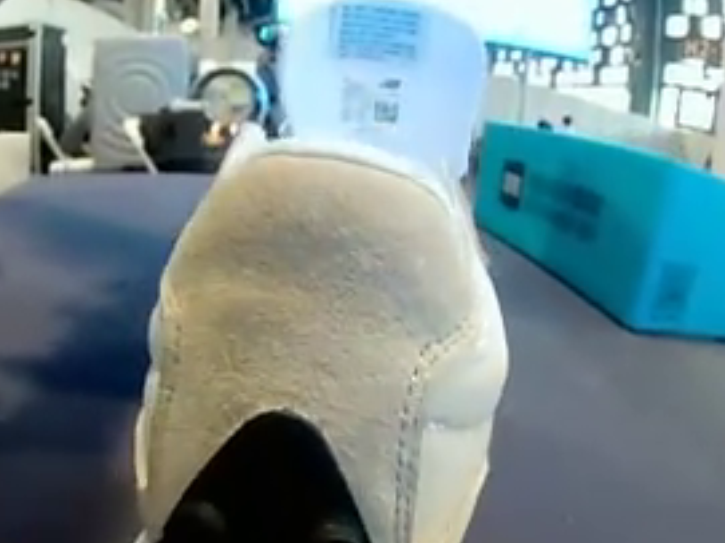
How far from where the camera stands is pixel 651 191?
407mm

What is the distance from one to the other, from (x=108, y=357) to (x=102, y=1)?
21.895 ft

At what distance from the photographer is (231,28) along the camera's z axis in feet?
20.236

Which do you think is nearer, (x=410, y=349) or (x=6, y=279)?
(x=410, y=349)

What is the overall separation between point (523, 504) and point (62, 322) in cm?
26.0

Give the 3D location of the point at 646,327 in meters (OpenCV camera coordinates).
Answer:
(0.241, 0.036, 0.431)

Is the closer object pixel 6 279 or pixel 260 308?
pixel 260 308

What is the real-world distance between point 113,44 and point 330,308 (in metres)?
3.323

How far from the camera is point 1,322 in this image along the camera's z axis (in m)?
0.279

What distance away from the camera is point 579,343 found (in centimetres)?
37.6

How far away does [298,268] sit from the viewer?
0.236ft

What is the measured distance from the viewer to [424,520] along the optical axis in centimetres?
9.5

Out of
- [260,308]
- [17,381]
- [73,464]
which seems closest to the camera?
[260,308]

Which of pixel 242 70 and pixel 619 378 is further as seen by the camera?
pixel 242 70

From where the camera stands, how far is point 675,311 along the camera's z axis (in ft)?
1.414

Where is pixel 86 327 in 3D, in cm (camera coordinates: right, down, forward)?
(-15.4, 2.9, 28.8)

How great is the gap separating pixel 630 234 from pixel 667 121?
20.923 feet

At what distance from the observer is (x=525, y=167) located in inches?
24.20

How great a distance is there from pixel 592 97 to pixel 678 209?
649.1cm

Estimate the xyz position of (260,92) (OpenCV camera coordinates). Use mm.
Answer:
(-534, -1032, 3071)

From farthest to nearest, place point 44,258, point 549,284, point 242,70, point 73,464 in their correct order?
1. point 242,70
2. point 549,284
3. point 44,258
4. point 73,464

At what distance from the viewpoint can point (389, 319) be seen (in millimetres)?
74

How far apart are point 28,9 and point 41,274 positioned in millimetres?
5599
